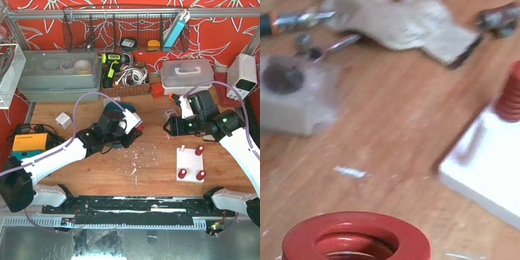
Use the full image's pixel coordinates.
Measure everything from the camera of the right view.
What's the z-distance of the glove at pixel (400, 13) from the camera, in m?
roughly 0.460 meters

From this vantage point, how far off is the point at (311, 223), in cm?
roughly 8.0 centimeters

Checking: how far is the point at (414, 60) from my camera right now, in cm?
roughly 44.6 centimeters

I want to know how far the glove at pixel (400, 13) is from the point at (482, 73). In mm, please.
roughly 116 millimeters

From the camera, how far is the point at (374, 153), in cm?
roughly 35.6 centimeters

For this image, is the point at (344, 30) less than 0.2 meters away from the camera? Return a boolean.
false

